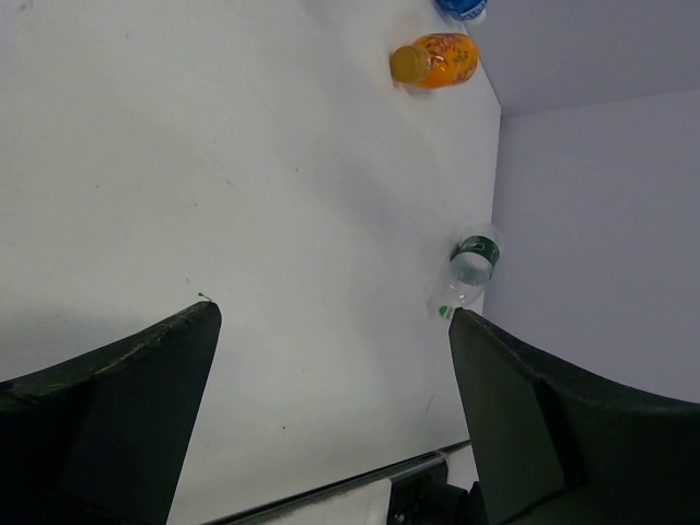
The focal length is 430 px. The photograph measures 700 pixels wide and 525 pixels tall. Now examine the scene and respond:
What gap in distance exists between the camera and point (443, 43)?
505 mm

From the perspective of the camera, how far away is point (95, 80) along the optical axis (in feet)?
0.76

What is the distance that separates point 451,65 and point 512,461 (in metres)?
0.52

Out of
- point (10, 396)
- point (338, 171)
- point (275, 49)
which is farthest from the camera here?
point (338, 171)

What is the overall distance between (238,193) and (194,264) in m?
0.07

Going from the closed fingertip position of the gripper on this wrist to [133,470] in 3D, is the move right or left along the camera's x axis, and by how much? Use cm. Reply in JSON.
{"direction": "left", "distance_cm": 4.2}

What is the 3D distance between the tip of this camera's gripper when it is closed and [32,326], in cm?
16.2

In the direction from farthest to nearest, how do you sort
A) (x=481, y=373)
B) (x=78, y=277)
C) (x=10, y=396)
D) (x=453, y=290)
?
(x=453, y=290)
(x=78, y=277)
(x=481, y=373)
(x=10, y=396)

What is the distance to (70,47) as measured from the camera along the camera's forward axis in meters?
0.22

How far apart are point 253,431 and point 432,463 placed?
389mm

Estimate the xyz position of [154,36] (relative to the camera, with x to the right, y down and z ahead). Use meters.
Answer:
(-0.118, -0.139, 0.258)

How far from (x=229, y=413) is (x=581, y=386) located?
0.932 feet

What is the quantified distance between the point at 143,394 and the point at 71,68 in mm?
204

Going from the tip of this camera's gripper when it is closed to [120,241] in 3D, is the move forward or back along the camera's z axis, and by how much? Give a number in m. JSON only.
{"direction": "forward", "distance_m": 0.095}

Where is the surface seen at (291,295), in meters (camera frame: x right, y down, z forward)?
(-0.050, 0.025, 0.371)

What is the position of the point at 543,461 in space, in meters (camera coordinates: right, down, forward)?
(0.036, 0.036, 0.079)

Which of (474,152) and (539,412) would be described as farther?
(474,152)

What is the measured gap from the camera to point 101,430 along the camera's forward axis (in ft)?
0.27

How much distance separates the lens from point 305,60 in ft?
1.24

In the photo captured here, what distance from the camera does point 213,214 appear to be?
29.9 centimetres

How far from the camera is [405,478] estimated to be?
55.5 centimetres

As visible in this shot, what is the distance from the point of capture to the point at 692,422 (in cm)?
4.5

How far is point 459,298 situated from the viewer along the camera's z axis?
0.73m

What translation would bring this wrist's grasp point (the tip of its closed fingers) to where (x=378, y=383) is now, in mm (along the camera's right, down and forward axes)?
(40, 121, 356)

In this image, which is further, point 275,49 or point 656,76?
point 656,76

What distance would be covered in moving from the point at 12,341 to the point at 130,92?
5.81 inches

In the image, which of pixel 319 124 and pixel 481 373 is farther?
pixel 319 124
